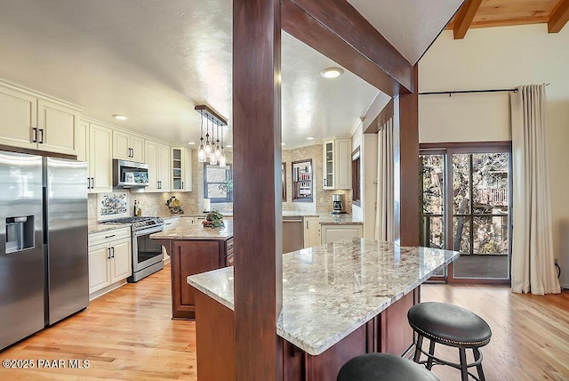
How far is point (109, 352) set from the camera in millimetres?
2305

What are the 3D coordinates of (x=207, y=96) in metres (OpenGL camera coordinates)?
(-0.79, 0.96, -2.79)

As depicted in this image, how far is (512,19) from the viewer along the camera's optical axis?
3582 millimetres

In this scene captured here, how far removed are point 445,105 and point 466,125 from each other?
1.28 feet

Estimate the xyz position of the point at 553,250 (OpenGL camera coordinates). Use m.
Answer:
(3.53, -0.79, -3.56)

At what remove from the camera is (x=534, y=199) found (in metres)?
3.44

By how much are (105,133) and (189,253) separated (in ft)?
8.21

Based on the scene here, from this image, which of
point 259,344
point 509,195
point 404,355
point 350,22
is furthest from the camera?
point 509,195

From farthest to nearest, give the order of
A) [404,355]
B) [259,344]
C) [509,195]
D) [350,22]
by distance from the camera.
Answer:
[509,195] → [404,355] → [350,22] → [259,344]

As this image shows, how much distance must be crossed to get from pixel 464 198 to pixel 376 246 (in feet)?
8.07

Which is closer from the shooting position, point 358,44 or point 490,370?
point 358,44

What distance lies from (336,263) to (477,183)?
127 inches

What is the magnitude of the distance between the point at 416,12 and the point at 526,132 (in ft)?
10.4

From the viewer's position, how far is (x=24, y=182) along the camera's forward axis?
252 centimetres

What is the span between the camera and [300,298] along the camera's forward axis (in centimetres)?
124

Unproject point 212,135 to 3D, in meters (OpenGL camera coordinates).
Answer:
(-1.19, 0.91, -4.52)

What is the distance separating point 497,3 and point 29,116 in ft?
17.9

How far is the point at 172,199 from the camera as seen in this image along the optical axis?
19.5 ft

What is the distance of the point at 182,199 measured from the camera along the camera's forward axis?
6.20 m

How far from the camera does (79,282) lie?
3086 mm

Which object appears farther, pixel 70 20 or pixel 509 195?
pixel 509 195

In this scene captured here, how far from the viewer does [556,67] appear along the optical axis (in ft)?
11.7
